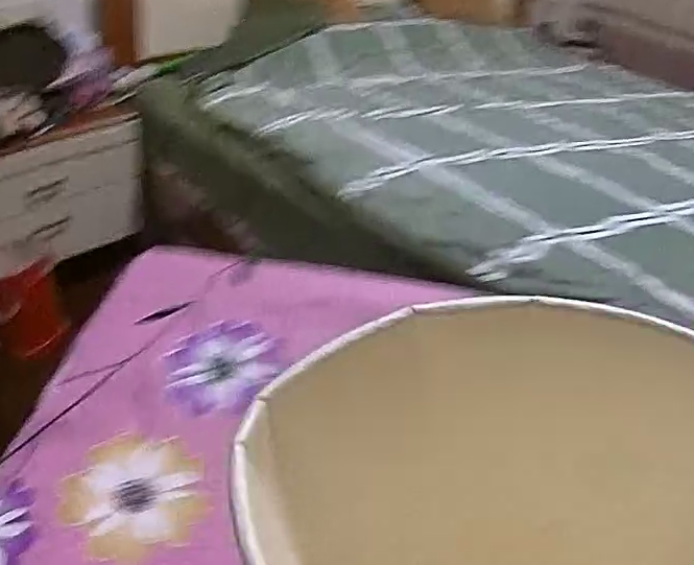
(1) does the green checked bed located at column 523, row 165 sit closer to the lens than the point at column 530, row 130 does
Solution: yep
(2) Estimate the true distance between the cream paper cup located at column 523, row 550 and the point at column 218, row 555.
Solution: approximately 16.4cm
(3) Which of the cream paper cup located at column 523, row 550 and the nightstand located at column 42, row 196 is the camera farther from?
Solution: the nightstand
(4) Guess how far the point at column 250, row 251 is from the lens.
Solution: approximately 133.7cm
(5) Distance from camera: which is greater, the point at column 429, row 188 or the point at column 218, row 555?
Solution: the point at column 429, row 188
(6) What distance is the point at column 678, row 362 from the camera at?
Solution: approximately 8.6cm
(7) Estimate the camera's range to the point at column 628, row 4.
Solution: approximately 292.1cm
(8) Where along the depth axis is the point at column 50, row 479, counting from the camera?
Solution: approximately 26.6cm
